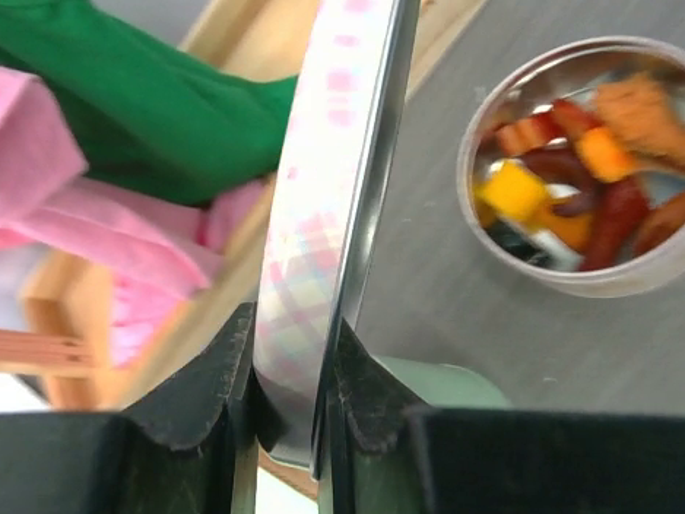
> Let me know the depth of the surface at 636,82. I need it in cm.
33.2 centimeters
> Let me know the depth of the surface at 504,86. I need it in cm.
35.0 centimeters
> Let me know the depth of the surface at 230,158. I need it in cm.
44.8 centimeters
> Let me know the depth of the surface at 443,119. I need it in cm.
44.4 centimeters
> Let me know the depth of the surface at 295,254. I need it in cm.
8.8 centimeters
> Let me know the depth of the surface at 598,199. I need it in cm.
34.0 centimeters
